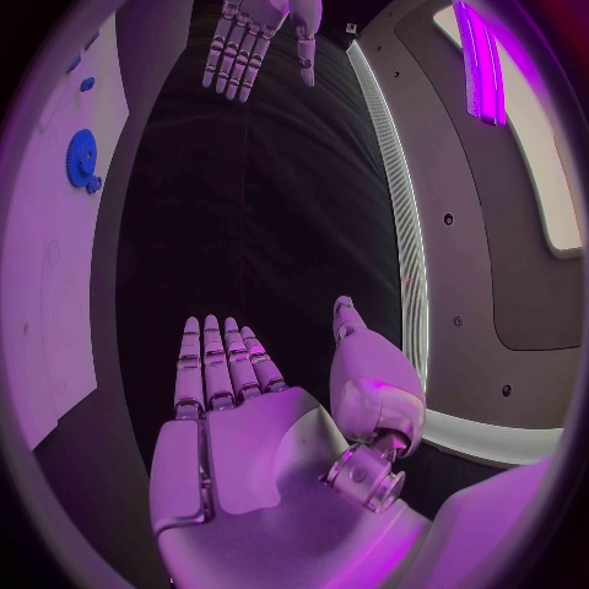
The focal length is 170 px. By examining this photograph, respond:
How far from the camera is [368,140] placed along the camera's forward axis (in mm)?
1175

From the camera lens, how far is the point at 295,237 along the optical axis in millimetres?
700

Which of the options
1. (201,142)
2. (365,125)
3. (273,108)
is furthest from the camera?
(365,125)

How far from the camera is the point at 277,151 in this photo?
2.236 ft

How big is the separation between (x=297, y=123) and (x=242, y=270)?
0.774 m

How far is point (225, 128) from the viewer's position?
0.551 metres

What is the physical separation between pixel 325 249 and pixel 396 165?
4.106 ft

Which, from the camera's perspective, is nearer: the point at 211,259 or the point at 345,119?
the point at 211,259

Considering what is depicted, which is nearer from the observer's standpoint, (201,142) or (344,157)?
(201,142)

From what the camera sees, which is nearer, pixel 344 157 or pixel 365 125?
pixel 344 157

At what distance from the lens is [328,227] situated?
2.660ft

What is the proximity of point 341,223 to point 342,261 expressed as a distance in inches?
7.06

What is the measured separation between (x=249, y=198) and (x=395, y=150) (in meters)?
1.609

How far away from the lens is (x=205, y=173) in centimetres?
51.1

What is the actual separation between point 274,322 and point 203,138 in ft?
2.197

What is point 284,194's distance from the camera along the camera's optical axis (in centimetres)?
68.6

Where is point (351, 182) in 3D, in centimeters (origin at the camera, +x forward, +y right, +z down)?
(95.3, 40.6, -59.1)

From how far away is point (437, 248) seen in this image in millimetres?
976

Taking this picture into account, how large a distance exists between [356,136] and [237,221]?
1215 millimetres

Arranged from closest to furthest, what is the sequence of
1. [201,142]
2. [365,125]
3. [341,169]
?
1. [201,142]
2. [341,169]
3. [365,125]

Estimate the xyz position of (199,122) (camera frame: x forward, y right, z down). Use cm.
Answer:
(49.0, -38.0, -58.0)

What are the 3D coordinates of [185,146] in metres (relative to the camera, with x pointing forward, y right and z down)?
(0.467, -0.400, -0.456)

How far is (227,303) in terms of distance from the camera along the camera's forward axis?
0.538 meters
